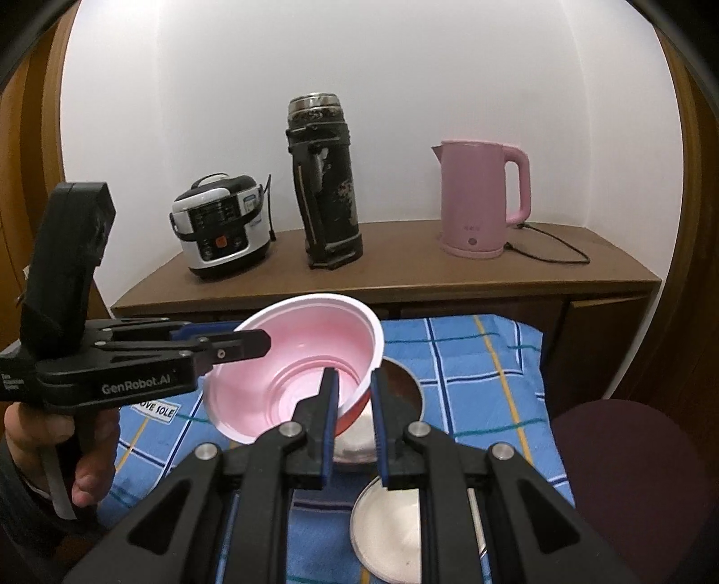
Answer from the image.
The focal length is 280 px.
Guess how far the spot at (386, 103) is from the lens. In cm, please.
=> 58.4 centimeters.
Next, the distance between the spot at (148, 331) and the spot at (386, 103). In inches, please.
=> 29.5 inches.
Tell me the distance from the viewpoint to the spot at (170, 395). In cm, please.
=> 9.5 centimeters.
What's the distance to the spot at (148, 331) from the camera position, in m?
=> 0.150 meters.
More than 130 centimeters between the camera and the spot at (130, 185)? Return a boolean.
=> False
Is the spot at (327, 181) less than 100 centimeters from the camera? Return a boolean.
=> True
